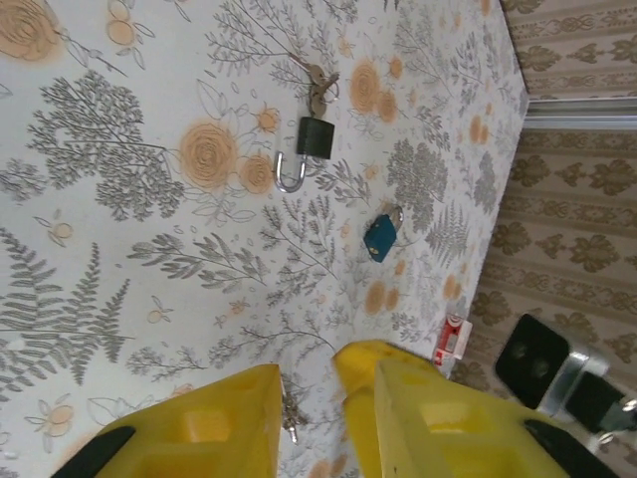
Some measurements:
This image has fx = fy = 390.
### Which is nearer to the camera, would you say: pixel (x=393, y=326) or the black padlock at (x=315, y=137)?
black padlock at (x=315, y=137)

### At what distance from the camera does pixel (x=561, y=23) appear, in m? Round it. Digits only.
0.56

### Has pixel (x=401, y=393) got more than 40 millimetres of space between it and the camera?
yes

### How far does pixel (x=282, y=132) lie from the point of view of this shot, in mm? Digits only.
285

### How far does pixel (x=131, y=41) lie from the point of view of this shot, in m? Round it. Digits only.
0.20

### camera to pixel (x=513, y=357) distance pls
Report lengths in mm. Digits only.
211

